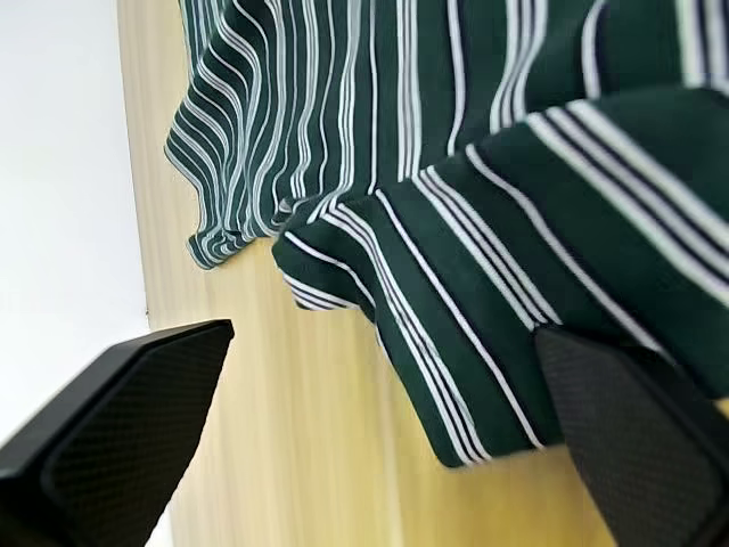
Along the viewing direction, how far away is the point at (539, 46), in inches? Approximately 3.3 inches
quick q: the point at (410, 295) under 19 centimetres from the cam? Yes
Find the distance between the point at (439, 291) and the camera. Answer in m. Approximately 0.108 metres
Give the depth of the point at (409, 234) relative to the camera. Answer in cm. Approximately 11.4 centimetres
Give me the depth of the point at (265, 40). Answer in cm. Approximately 18.4 centimetres
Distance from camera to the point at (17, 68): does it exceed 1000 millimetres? No
